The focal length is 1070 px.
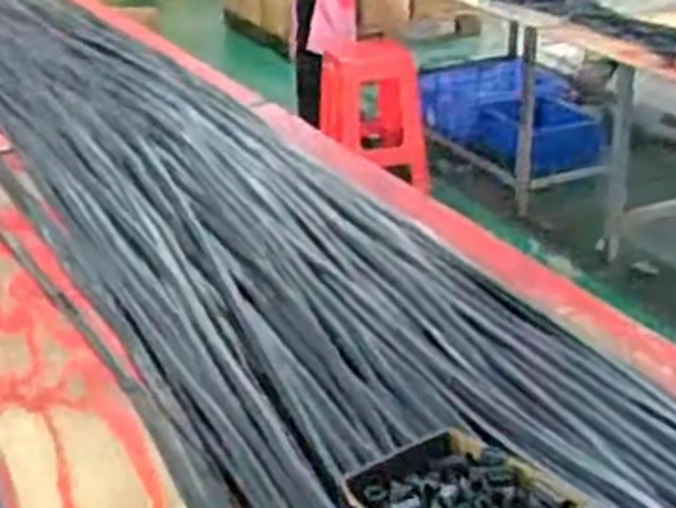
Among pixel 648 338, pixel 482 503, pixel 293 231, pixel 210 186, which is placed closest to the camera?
pixel 482 503

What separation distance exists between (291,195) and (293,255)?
0.269 m

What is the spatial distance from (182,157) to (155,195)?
0.166 meters

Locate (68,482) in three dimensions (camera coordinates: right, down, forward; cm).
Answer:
(-36.3, 30.8, 141.0)

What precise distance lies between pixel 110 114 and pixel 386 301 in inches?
47.10

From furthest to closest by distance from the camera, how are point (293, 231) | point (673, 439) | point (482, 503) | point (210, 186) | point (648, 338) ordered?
1. point (210, 186)
2. point (293, 231)
3. point (648, 338)
4. point (673, 439)
5. point (482, 503)

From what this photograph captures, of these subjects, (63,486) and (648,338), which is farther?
(648,338)

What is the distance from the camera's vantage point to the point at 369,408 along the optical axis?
1.507 metres

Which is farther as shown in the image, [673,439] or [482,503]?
[673,439]

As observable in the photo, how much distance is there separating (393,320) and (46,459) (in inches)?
23.87

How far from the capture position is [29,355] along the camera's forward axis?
1.716 m

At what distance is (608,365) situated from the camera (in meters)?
1.595

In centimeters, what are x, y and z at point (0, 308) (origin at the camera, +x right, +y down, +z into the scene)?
(-59.2, 9.6, 185.2)

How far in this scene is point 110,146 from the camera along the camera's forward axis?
8.278ft

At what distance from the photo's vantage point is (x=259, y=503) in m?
1.337

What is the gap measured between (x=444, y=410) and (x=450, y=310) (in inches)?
12.18

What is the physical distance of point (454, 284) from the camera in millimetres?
1847

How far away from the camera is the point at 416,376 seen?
159.3cm

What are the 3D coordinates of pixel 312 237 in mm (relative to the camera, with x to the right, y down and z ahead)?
(-50, -32, 2068)

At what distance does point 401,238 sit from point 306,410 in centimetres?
61.8

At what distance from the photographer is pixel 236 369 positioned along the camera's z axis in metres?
1.624

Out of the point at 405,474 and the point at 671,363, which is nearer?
the point at 405,474

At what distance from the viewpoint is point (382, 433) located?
56.42 inches
